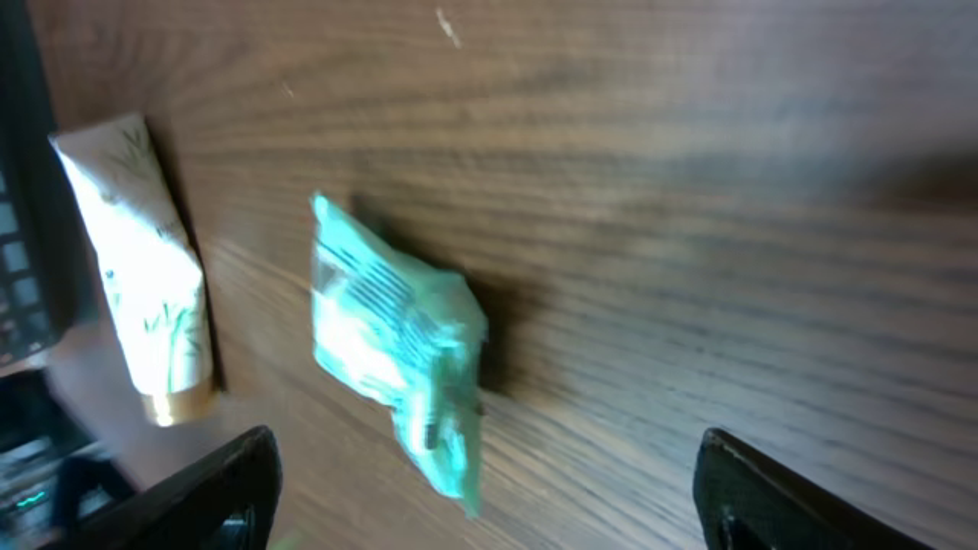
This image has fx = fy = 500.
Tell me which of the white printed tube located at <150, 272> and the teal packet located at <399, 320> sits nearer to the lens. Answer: teal packet
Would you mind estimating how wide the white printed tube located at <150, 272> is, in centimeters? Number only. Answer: 6.1
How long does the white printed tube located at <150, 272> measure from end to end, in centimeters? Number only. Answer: 20.3
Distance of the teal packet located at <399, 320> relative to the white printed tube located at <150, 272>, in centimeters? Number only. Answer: 23.8
